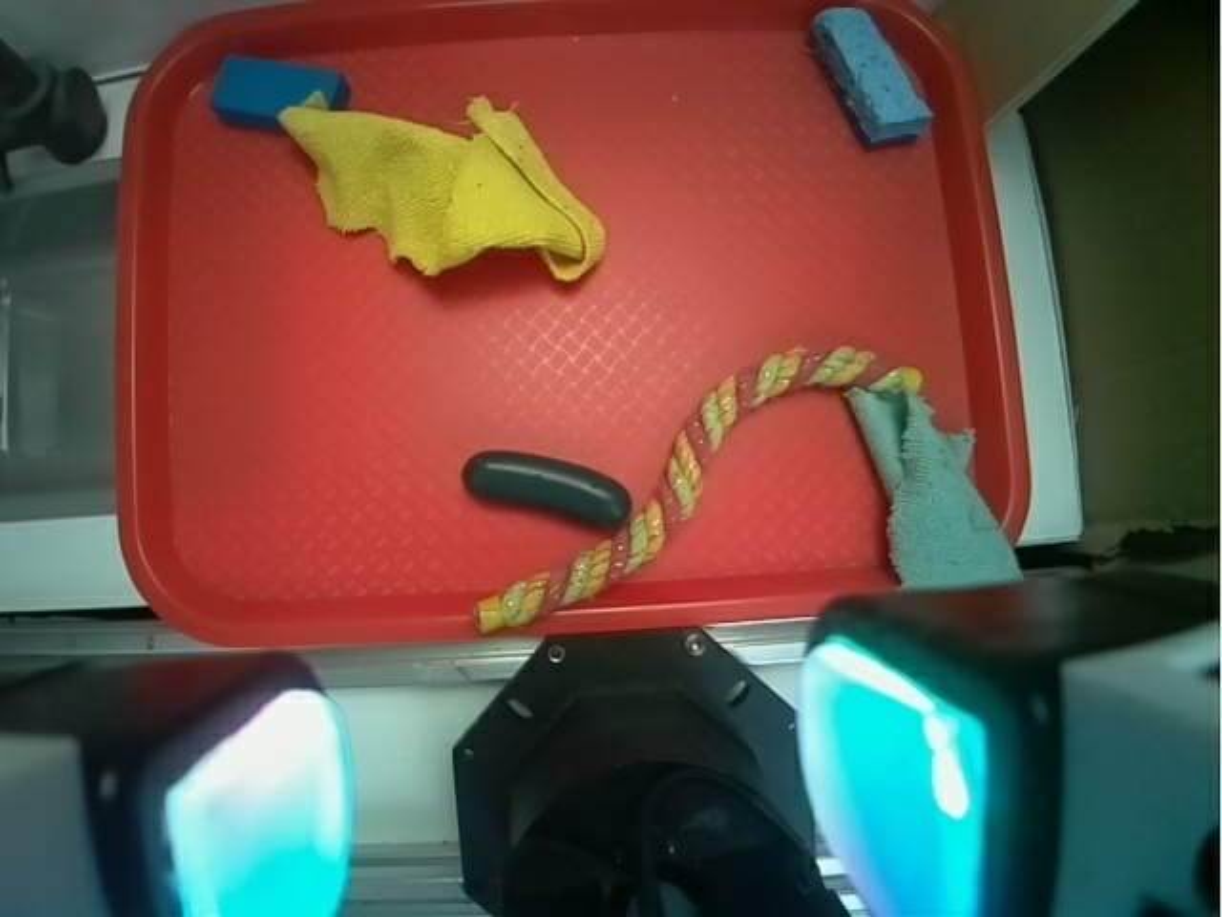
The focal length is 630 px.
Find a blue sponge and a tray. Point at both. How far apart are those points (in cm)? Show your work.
Blue sponge: pixel (871, 75), depth ≈ 30.5 cm
Tray: pixel (304, 419), depth ≈ 30.8 cm
Difference in the image plane ≈ 33.4 cm
Depth difference = 30.8 − 30.5 = 0.3 cm
Distance = √(difference in the image plane² + depth difference²) = √(33.4² + 0.3²) = 33.4 cm
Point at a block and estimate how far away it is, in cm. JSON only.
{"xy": [277, 86], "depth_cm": 30.9}
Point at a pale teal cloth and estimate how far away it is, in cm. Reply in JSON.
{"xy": [936, 497], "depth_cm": 29.2}
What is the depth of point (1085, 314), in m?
0.313
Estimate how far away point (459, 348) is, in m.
0.312
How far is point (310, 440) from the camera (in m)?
0.308
